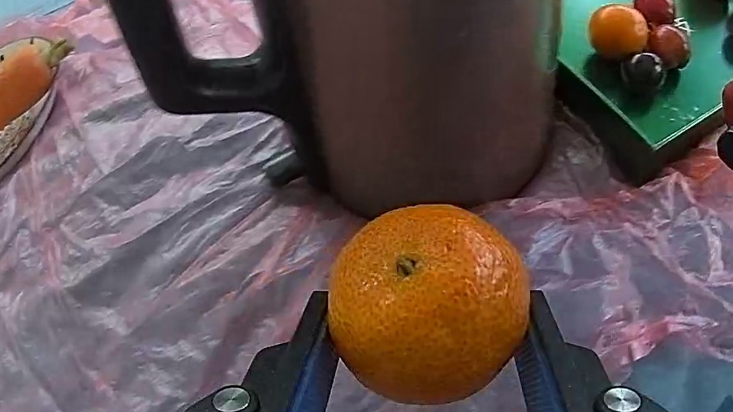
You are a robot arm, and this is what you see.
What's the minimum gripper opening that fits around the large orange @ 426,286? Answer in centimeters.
Something like 4 centimeters.
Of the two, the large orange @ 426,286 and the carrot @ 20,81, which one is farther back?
The carrot sits farther back.
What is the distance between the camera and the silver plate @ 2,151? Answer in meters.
Estimated at 0.30 meters.
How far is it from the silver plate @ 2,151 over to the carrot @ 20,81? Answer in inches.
2 inches or so.
